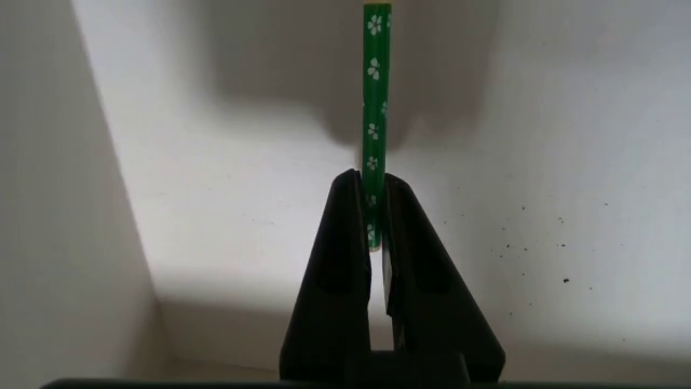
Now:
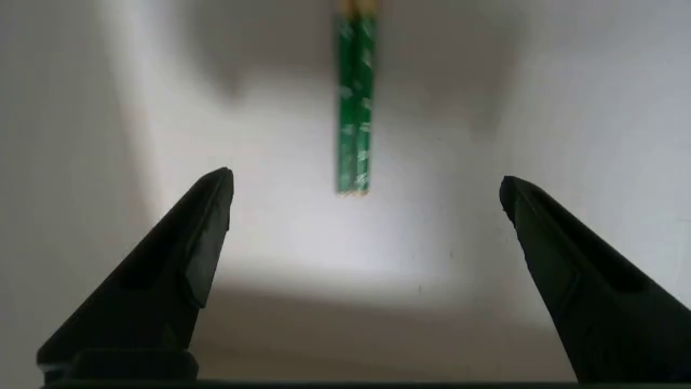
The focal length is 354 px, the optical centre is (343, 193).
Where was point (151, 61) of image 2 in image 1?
[116, 62]
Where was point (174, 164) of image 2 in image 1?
[149, 176]
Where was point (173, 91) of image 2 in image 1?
[143, 96]
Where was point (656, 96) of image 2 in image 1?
[684, 100]
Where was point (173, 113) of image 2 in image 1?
[145, 121]
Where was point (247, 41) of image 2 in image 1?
[225, 40]
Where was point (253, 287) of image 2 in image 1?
[241, 303]
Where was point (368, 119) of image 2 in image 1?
moved
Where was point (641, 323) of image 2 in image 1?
on the gripper
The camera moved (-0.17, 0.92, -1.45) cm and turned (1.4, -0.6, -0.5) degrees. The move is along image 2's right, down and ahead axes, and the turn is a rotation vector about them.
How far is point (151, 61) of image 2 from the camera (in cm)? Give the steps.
In image 1: (116, 62)
Lens distortion: small
Corrected for the turn = (116, 62) rotated by (-1.4, 0.6, 0.5) degrees = (124, 71)
Disparity in x = 124 − 151 = -27 px
Pixels from centre = 124 − 343 = -219 px
Depth = (focal length × move right − pixels from centre × move ahead) ÷ disparity = (354 × (-0.17) − (-219) × (-1.45)) ÷ (-27) = (-60.18 − 317.55) ÷ (-27) = -377.73 ÷ (-27) = 14.0 cm
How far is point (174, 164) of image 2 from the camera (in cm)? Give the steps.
In image 1: (149, 176)
Lens distortion: small
Corrected for the turn = (149, 176) rotated by (-1.4, 0.6, 0.5) degrees = (154, 183)
Disparity in x = 154 − 174 = -20 px
Pixels from centre = 154 − 343 = -189 px
Depth = (focal length × move right − pixels from centre × move ahead) ÷ disparity = (354 × (-0.17) − (-189) × (-1.45)) ÷ (-20) = (-60.18 − 274.05) ÷ (-20) = -334.23 ÷ (-20) = 16.7 cm
